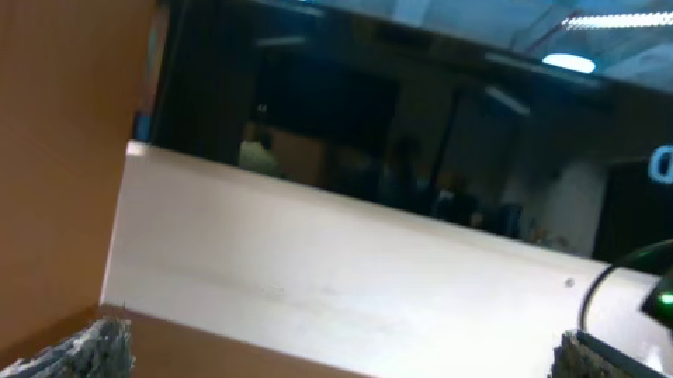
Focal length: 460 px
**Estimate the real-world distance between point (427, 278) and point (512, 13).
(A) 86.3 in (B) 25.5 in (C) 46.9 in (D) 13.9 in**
B

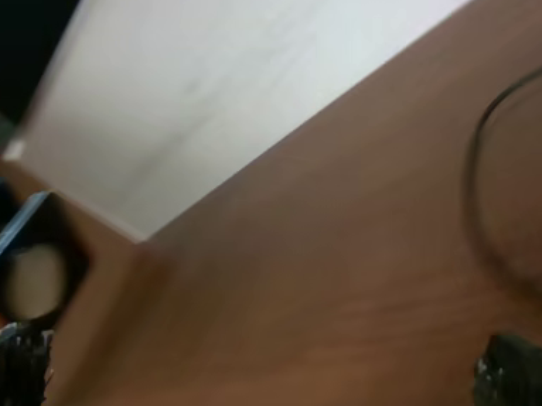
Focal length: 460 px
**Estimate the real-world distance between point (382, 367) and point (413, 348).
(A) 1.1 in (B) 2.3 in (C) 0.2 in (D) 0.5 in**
A

